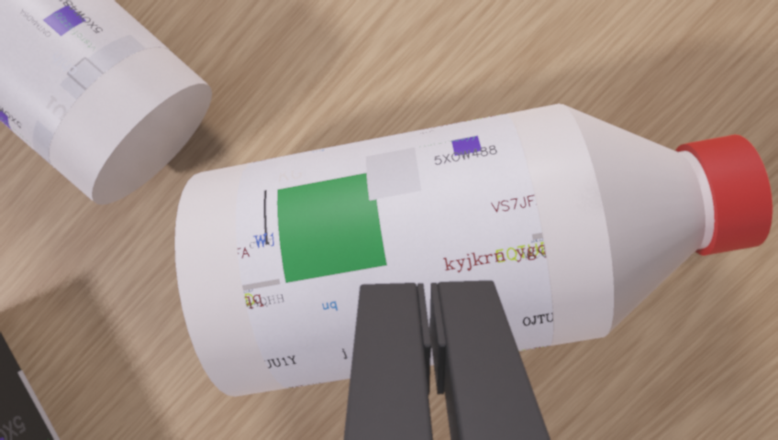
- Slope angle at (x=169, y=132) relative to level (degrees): 90
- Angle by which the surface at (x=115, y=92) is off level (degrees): 23
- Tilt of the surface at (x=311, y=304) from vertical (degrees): 85
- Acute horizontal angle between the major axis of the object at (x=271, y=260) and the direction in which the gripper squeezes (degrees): 9
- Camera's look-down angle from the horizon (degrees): 82
